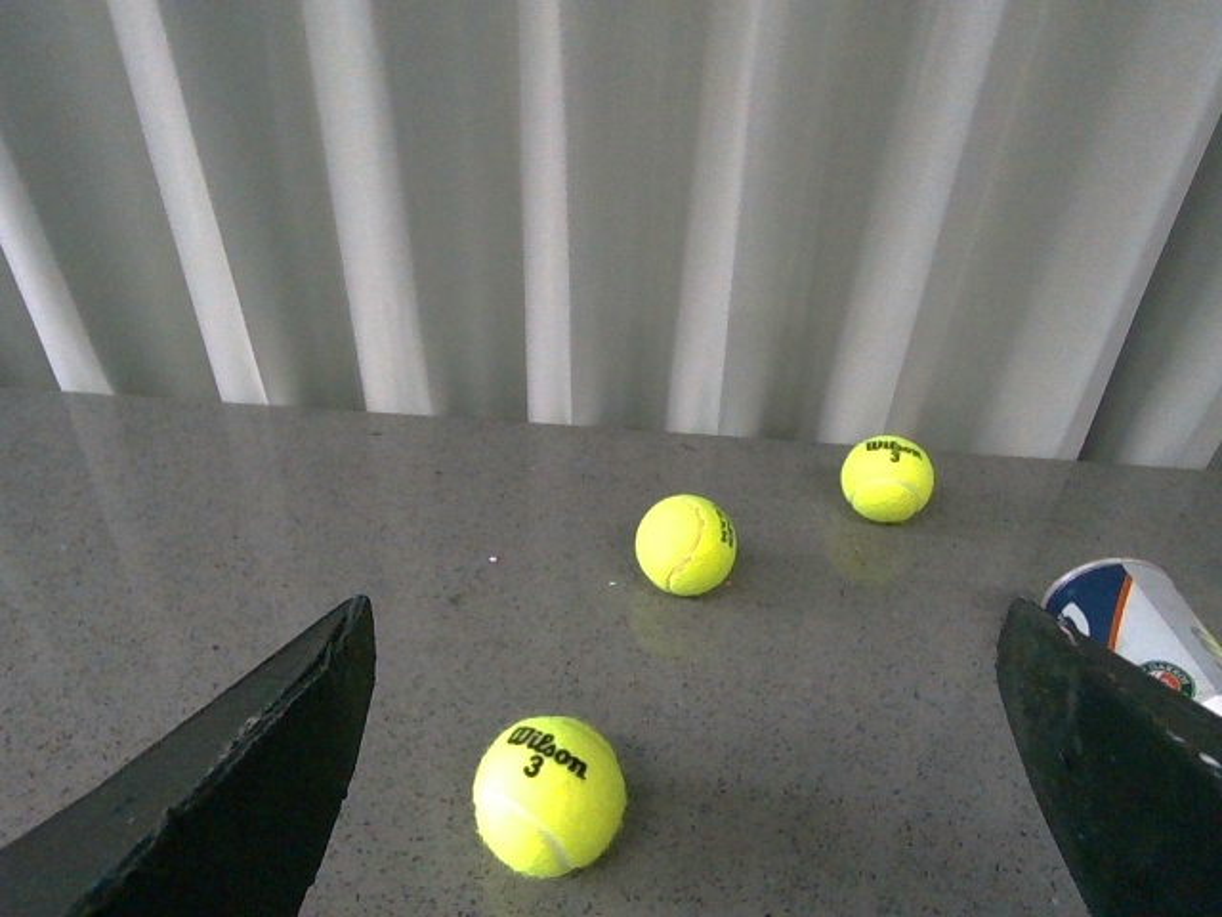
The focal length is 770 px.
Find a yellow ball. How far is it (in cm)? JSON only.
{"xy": [547, 795], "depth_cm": 32.0}
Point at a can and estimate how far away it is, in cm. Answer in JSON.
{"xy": [1137, 619], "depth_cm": 35.4}
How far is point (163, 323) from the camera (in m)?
0.724
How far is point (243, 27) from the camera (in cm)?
57.0
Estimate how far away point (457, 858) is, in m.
0.349
